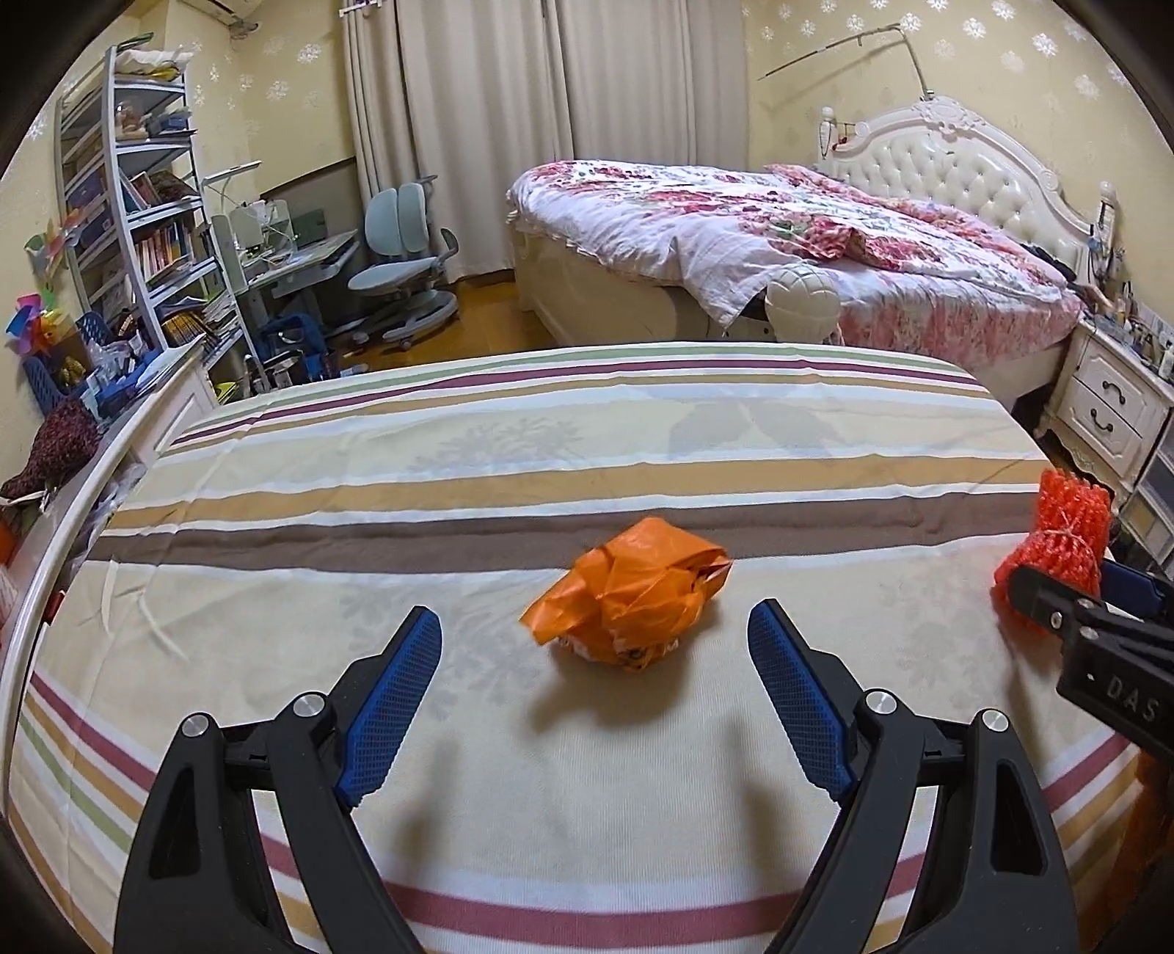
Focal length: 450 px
object width the crumpled orange plastic bag at (629, 594): 3.6 centimetres.
the crumpled orange plastic bag at (629, 594) maximum length: 5.2 centimetres.
nearer to lens (the floral bed at (807, 243) / the crumpled orange plastic bag at (629, 594)): The crumpled orange plastic bag.
distance from the striped bed cover at (513, 440) to the crumpled orange plastic bag at (629, 594): 14.2 centimetres.
